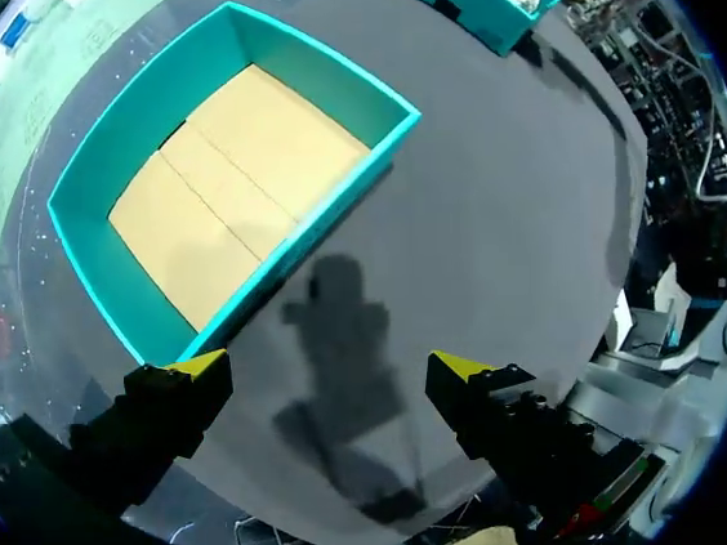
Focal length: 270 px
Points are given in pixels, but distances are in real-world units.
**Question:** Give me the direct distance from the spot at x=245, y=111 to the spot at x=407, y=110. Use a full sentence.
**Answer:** In the real scene, the spot at x=245, y=111 and the spot at x=407, y=110 are separated by 0.250 m, point to point.

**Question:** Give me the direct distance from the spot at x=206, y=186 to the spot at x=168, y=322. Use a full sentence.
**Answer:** Measured in 3D, the distance from the spot at x=206, y=186 to the spot at x=168, y=322 is 0.195 m.

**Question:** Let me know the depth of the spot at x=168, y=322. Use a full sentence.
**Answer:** In this image, the depth of the spot at x=168, y=322 is roughly 0.286 m.

